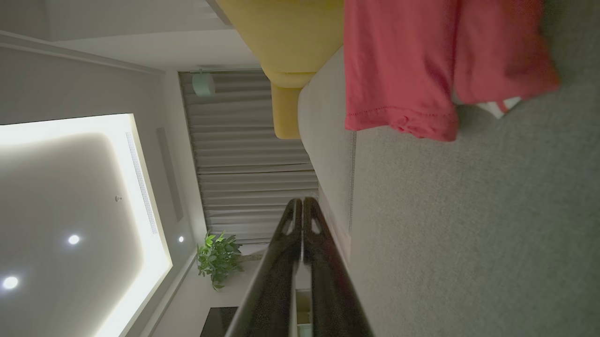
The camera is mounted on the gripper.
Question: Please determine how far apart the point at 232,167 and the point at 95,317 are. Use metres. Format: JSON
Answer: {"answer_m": 2.49}

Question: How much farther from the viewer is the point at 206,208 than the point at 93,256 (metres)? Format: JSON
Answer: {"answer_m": 1.75}

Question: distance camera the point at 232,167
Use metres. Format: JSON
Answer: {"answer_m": 3.84}

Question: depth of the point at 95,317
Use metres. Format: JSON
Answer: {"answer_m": 2.26}

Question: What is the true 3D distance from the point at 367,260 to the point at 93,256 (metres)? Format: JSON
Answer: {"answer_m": 3.05}

